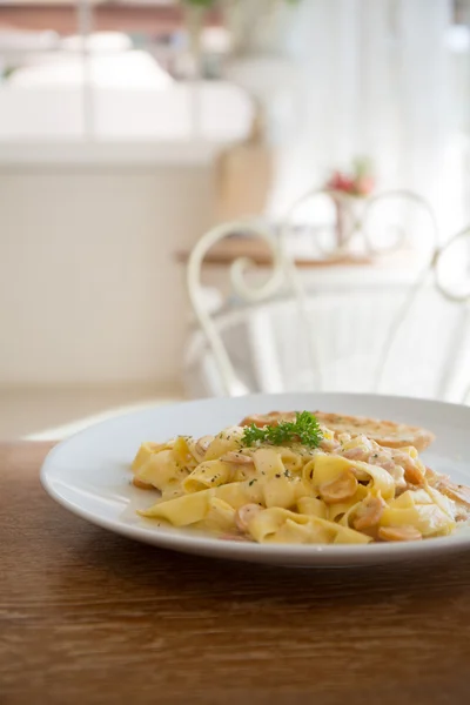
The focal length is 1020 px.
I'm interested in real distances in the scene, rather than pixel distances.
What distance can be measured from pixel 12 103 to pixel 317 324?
2.95 meters

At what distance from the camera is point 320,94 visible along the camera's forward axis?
458cm

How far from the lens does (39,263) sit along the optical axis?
4.66 m

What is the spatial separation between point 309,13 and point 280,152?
2.81 ft

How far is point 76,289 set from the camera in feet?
15.4

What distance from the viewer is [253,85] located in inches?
169

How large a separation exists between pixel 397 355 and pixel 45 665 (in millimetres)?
1792

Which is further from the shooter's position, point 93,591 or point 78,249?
point 78,249

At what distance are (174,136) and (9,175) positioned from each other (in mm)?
778

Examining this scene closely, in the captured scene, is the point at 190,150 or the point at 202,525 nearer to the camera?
the point at 202,525

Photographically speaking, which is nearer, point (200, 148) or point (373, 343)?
point (373, 343)

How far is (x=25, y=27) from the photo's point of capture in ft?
15.6

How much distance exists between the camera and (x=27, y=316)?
4707mm

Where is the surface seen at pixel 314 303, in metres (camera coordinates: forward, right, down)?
(2.20, 0.17, -0.11)

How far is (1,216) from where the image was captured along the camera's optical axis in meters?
4.59

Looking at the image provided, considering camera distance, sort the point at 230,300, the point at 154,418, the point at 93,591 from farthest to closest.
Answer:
the point at 230,300 → the point at 154,418 → the point at 93,591

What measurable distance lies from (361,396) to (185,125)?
12.4 ft

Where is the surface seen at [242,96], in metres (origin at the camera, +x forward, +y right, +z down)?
(4.73, 0.04, -1.19)

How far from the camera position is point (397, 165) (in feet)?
14.7

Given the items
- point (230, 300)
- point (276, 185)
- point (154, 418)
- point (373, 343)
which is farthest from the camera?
point (276, 185)

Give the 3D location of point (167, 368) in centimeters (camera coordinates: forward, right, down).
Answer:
(479, -32, 7)

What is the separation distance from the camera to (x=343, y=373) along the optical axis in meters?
2.29

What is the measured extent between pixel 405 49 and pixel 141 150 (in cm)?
124
